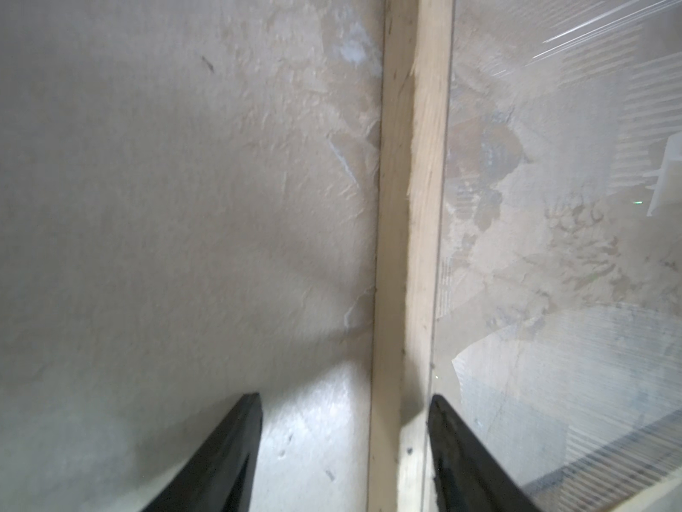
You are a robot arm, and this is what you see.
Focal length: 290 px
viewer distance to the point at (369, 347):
11.4 cm
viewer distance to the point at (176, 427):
9.0 cm
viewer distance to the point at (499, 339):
14.3 cm
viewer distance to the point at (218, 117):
8.6 cm
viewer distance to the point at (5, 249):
7.1 cm
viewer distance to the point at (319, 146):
9.8 cm
